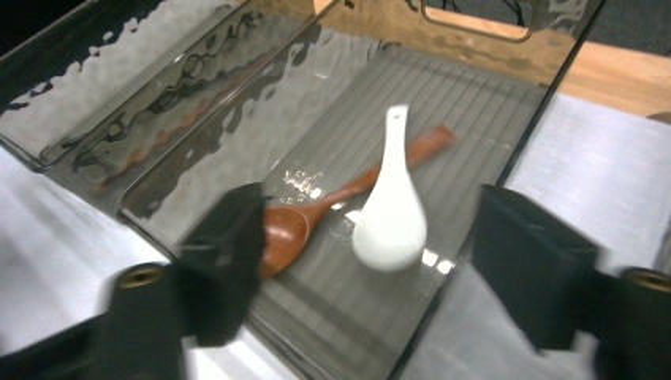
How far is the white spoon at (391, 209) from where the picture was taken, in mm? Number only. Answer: 211
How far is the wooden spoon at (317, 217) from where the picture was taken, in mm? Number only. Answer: 219
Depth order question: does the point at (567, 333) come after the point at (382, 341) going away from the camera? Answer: nope
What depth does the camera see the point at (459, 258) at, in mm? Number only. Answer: 200
